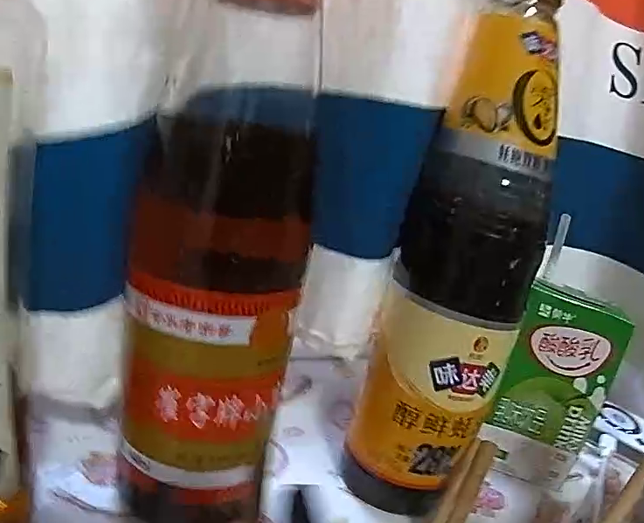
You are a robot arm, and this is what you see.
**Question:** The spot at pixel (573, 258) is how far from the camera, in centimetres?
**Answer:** approximately 30.6 centimetres

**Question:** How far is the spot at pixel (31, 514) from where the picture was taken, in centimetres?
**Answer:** approximately 16.2 centimetres

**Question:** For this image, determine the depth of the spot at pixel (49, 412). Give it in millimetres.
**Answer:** approximately 214 millimetres

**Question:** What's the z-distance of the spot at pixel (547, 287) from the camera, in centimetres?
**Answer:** approximately 26.8 centimetres

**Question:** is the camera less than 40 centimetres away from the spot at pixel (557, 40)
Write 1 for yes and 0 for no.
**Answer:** 1

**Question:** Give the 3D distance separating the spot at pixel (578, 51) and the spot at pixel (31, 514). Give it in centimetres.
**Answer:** approximately 33.7 centimetres

